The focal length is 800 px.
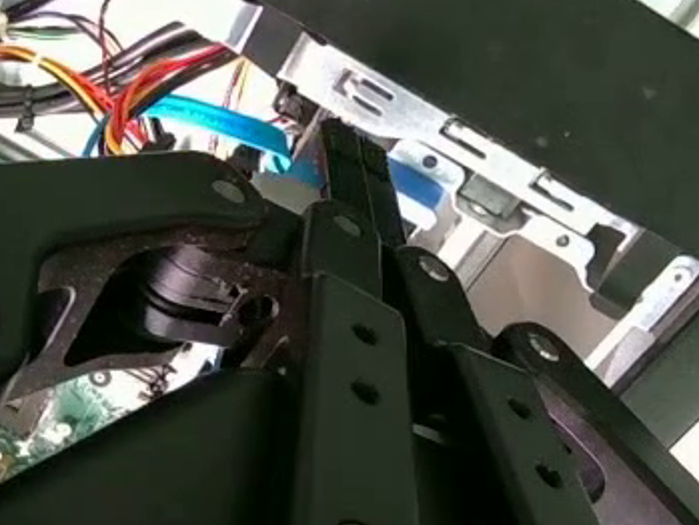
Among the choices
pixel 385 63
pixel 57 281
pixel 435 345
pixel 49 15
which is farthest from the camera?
pixel 49 15

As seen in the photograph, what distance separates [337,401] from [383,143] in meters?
0.11

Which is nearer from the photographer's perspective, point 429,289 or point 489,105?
point 429,289

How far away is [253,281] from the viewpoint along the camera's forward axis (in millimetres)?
113

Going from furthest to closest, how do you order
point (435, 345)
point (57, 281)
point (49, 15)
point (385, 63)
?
point (49, 15) → point (385, 63) → point (435, 345) → point (57, 281)

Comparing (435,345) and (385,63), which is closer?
(435,345)

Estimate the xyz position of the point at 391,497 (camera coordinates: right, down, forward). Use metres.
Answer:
(0.004, 0.021, 0.073)

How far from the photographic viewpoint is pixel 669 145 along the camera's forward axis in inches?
6.39

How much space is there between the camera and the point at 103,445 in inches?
2.80

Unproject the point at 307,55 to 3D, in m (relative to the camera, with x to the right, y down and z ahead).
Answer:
(-0.009, -0.043, 0.163)

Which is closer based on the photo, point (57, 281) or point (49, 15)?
point (57, 281)

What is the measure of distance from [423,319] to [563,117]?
65mm

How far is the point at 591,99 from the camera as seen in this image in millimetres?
159

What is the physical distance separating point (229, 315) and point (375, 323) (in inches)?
1.04

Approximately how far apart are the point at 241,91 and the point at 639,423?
22.5 centimetres

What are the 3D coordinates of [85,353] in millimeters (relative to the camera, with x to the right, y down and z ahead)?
(-35, 12, 104)

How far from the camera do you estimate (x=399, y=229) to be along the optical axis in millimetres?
144

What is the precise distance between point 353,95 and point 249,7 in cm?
2.8

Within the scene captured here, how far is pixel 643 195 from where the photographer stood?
167 millimetres

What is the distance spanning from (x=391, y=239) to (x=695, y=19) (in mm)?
241

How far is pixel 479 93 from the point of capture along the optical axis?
15.9cm

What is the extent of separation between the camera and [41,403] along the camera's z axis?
40.8 centimetres

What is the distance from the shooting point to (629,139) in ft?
0.53
